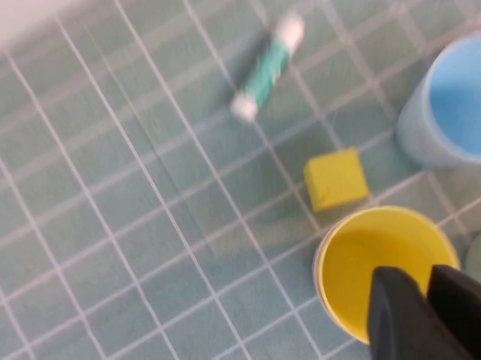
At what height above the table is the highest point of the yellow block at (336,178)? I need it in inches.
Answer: It reaches 1.4 in.
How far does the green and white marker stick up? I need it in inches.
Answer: It's 0.8 in tall.
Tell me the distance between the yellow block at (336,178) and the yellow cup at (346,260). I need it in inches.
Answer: Approximately 2.6 in.
